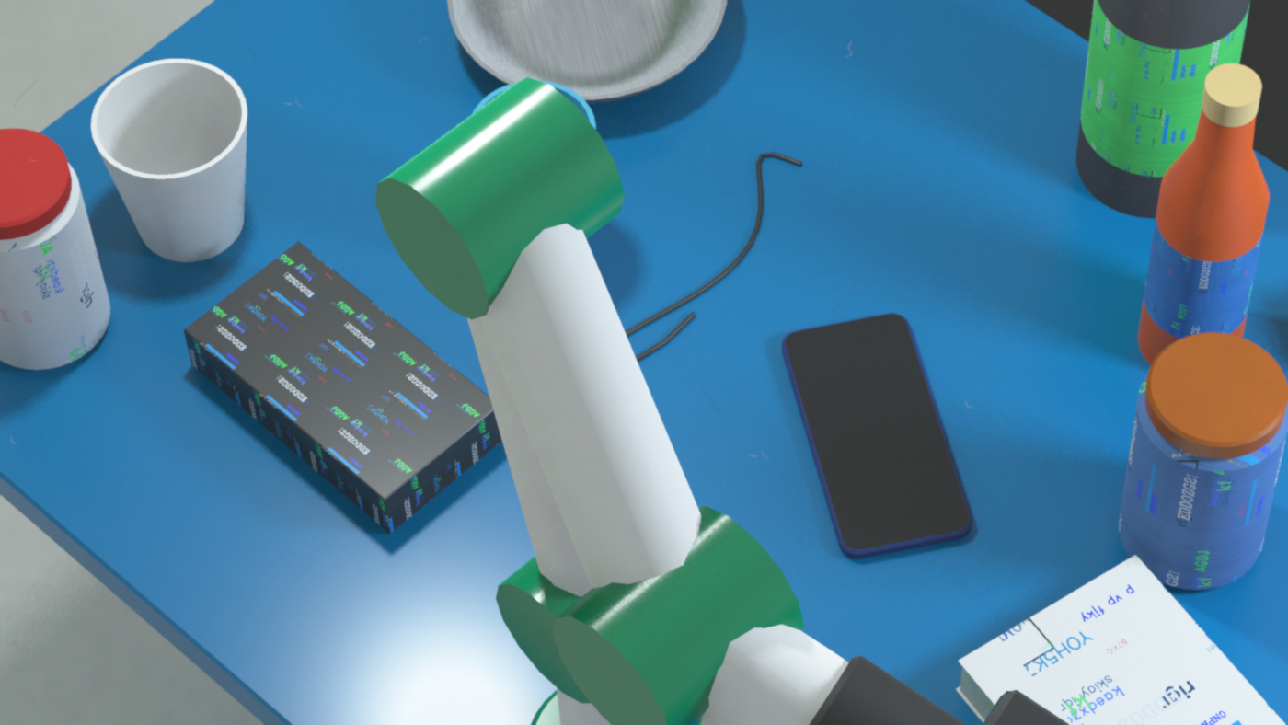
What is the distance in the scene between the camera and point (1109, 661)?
1851 millimetres

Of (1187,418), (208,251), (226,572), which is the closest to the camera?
(1187,418)

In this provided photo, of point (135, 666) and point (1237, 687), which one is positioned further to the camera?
point (135, 666)

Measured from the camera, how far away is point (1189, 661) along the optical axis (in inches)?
72.83

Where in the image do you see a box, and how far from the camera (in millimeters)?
(344, 385), 1966 millimeters

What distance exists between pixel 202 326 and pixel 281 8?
28.1cm

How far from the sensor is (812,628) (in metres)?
1.91

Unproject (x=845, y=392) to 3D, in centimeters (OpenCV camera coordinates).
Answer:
(11.7, 1.7, 198.8)

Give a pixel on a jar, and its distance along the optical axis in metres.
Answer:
(1204,460), 1.810 metres

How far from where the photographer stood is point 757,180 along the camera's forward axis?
82.24 inches

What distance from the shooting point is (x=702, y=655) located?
1459 millimetres

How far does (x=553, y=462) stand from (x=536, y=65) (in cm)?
70.2

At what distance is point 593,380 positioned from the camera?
4.842ft

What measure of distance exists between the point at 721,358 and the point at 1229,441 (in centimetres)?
34.3

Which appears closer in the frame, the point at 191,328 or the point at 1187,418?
the point at 1187,418

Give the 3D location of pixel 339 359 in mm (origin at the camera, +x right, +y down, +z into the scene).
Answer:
(-176, -2, 1977)

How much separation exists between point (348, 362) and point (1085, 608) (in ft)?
1.46

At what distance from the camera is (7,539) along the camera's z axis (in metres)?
2.75

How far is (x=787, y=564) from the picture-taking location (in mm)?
1930
